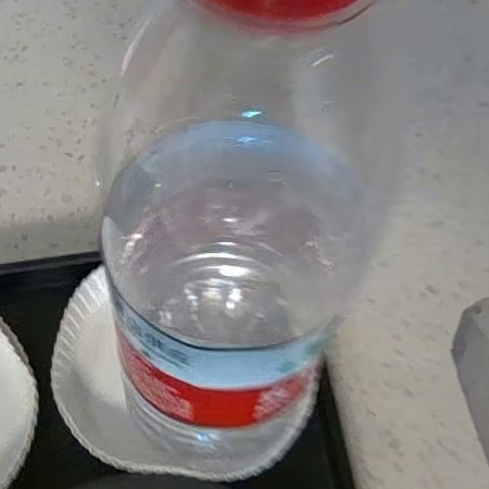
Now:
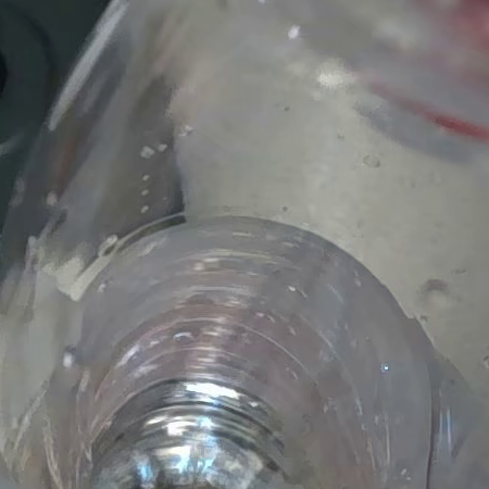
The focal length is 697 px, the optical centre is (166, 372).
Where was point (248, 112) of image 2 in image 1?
out of view
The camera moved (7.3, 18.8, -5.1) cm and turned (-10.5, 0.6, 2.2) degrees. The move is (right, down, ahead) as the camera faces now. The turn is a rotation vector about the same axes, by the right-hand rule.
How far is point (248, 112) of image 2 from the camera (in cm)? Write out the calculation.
Match in image 1: out of view, so can't triangulate
Estimated depth: about 25.3 cm
